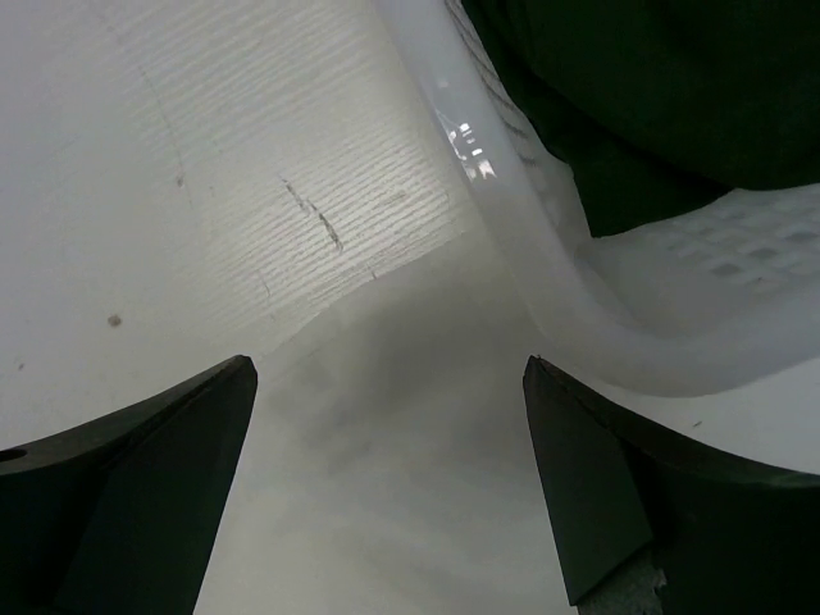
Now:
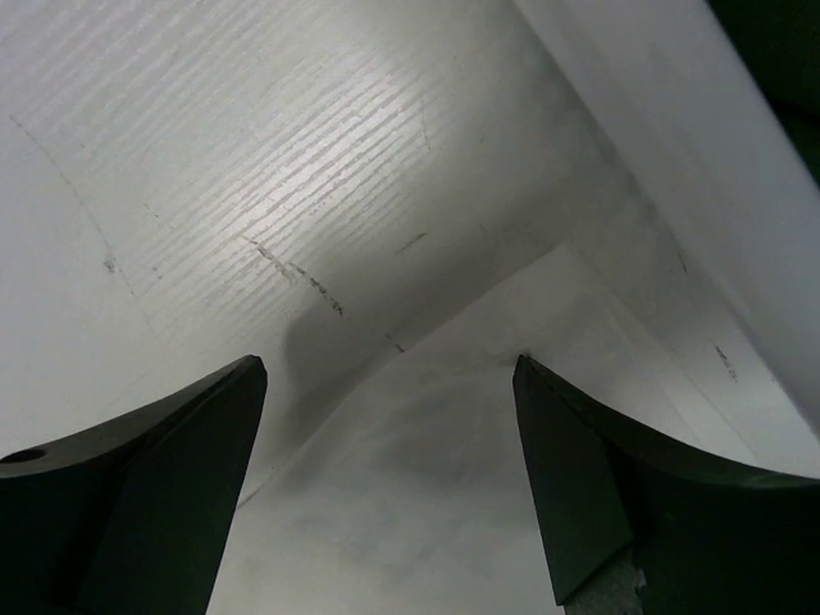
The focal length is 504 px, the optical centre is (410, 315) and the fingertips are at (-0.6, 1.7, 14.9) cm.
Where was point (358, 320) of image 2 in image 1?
[348, 251]
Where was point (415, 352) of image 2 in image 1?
[387, 281]
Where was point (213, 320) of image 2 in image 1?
[244, 233]
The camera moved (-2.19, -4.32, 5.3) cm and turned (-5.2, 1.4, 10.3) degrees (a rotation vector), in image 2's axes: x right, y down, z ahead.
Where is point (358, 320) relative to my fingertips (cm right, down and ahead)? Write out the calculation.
Same point in image 1: (348, 251)
Lens distortion: small
Without the rotation = (348, 251) rotated by (5.2, -1.4, -10.3) degrees = (320, 217)
Shift in y = 217 - 320 = -103 px
Pixels from centre = 217 - 315 = -98 px
Depth = (focal length · move down - pixels from centre · move ahead) / shift = (504 · (-4.32) - (-98) · 5.3) / (-103) = (-2177.28 - (-519.4)) / (-103) = -1657.88 / (-103) = 16.1 cm
Right of the camera = (x - centre x) · depth / focal length = (358 - 410) · 16.1 / 504 = -1.7 cm
Down from the camera = (y - centre y) · depth / focal length = (320 - 315) · 16.1 / 504 = 0.2 cm
From the fingertips = (right, down, depth) - fingertips = (-1.7, 0.2, 16.1) - (-0.6, 1.7, 14.9) = (-1.1, -1.5, 1.2) cm
Is that point where the fingertips would close? no
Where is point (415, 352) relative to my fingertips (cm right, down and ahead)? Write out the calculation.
Same point in image 1: (387, 281)
Lens distortion: small
Without the rotation = (387, 281) rotated by (5.2, -1.4, -10.3) degrees = (364, 241)
Shift in y = 241 - 352 = -111 px
Pixels from centre = 241 - 315 = -74 px
Depth = (focal length · move down - pixels from centre · move ahead) / shift = (504 · (-4.32) - (-74) · 5.3) / (-111) = (-2177.28 - (-392.2)) / (-111) = -1785.08 / (-111) = 16.1 cm
Right of the camera = (x - centre x) · depth / focal length = (415 - 410) · 16.1 / 504 = 0.2 cm
Down from the camera = (y - centre y) · depth / focal length = (352 - 315) · 16.1 / 504 = 1.2 cm
From the fingertips = (right, down, depth) - fingertips = (0.2, 1.2, 16.1) - (-0.6, 1.7, 14.9) = (0.8, -0.5, 1.2) cm
Is that point where the fingertips would close? maybe
